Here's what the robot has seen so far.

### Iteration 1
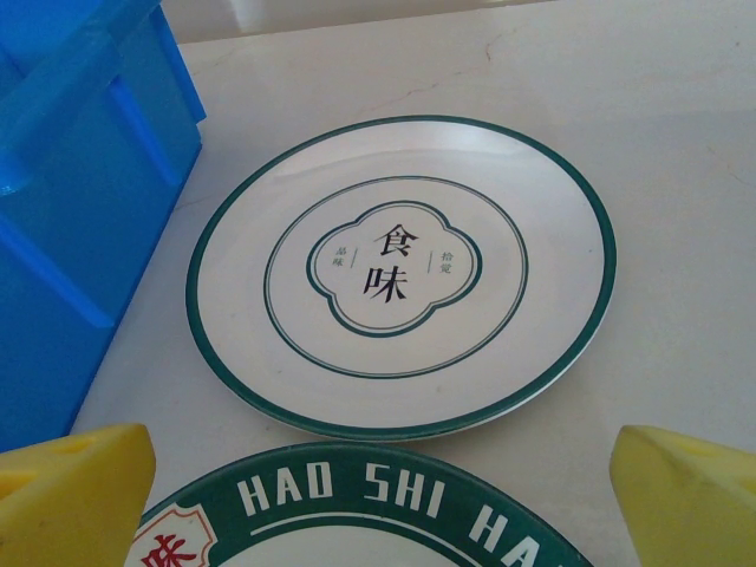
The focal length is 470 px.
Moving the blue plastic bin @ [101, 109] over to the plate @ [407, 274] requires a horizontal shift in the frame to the right.
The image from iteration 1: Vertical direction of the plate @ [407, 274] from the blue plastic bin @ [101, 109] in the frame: down

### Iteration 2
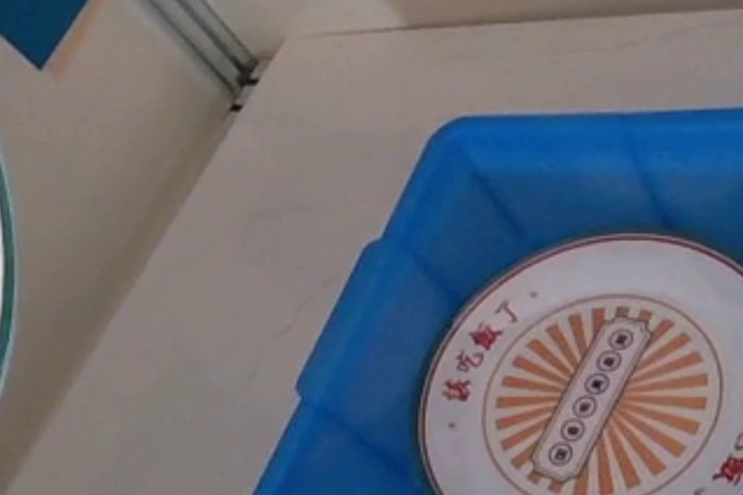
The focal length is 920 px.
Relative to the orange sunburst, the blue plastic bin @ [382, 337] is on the left in the image.
